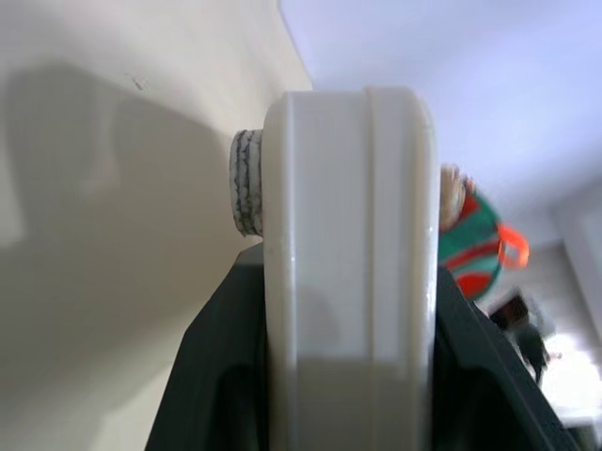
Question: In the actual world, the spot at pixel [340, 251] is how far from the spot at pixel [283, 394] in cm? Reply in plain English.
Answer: Looks like 2.5cm.

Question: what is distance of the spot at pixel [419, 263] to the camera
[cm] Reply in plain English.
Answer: Roughly 6.0cm from the viewpoint.

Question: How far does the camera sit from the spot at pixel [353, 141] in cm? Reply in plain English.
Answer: 6.2cm from the camera.

